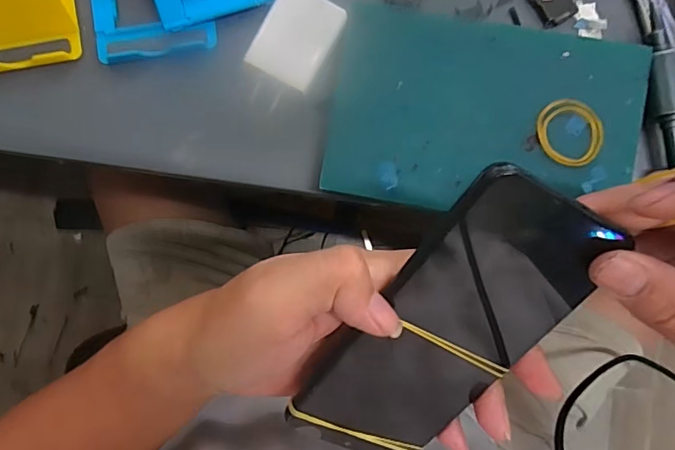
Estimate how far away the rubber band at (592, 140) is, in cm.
25.6
